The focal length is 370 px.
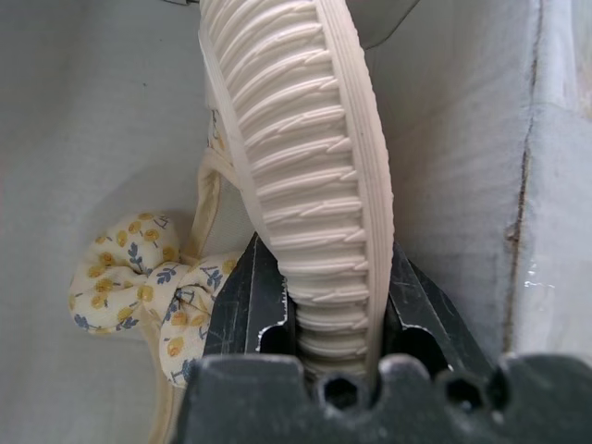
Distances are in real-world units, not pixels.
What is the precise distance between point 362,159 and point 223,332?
0.119 feet

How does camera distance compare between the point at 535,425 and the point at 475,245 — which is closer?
the point at 535,425

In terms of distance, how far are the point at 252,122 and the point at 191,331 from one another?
0.236 feet

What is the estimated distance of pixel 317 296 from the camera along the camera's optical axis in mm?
61

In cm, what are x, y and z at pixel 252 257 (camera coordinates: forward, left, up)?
(7.6, 0.8, -0.7)

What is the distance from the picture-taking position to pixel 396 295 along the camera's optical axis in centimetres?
6.5

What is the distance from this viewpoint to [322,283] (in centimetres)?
6.1

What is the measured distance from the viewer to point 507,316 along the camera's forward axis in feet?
0.220

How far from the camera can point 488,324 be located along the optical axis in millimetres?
70

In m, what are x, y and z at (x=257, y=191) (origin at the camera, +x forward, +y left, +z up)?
(0.064, 0.006, 0.005)

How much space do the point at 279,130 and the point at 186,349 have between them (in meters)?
0.075

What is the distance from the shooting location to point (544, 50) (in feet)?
0.216

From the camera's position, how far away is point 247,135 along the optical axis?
0.208 ft

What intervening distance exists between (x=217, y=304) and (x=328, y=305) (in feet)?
0.068

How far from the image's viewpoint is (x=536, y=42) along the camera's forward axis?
0.067m

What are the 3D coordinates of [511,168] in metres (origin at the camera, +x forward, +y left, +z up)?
(0.068, -0.041, 0.010)

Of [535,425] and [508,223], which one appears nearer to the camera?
[535,425]

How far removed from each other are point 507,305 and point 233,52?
2.66 inches

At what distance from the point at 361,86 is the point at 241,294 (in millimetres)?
41

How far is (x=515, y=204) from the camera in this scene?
0.067m
